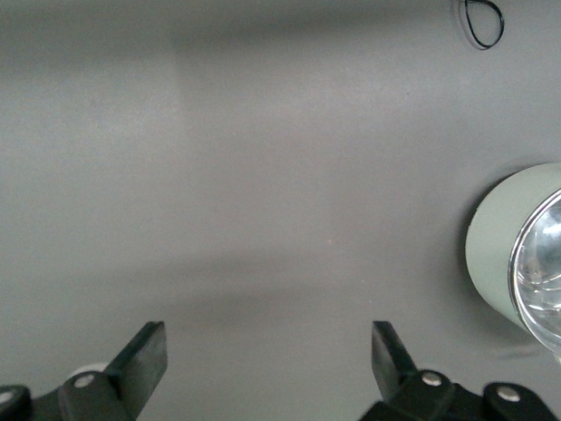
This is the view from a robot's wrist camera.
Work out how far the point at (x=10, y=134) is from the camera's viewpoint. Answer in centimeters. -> approximately 54.6 centimeters
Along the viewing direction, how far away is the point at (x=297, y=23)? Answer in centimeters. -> approximately 50.3 centimeters
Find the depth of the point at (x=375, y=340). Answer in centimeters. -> approximately 14.2 centimeters
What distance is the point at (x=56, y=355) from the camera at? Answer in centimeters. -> approximately 60.8 centimeters
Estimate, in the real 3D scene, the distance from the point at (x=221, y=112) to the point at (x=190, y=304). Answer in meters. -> approximately 0.313 meters
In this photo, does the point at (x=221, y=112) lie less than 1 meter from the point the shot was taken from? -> yep
